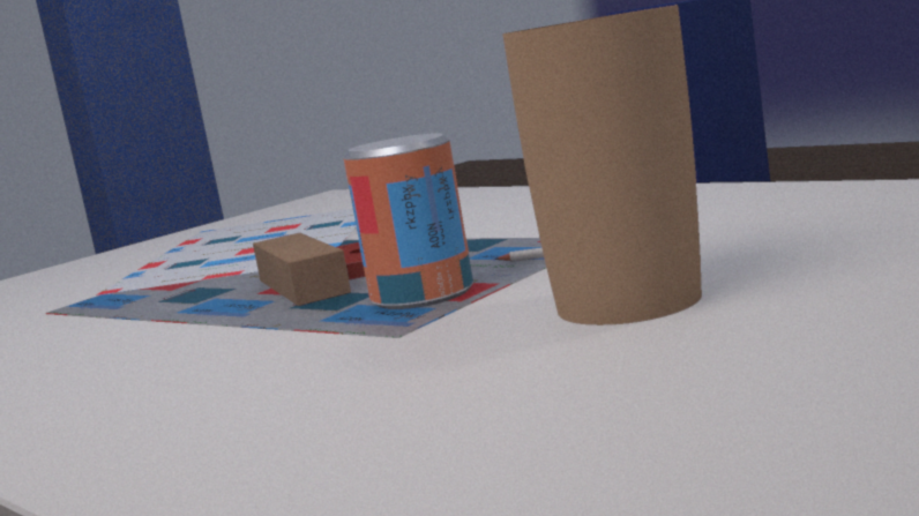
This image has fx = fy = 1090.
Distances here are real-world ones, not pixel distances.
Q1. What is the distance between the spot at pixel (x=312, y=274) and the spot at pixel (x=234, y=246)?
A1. Approx. 34.0 centimeters

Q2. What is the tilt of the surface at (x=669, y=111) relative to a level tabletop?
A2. Approx. 89°

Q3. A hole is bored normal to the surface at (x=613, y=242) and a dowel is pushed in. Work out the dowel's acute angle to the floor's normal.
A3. Approx. 86°

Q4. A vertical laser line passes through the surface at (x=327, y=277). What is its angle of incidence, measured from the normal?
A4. Approx. 90°

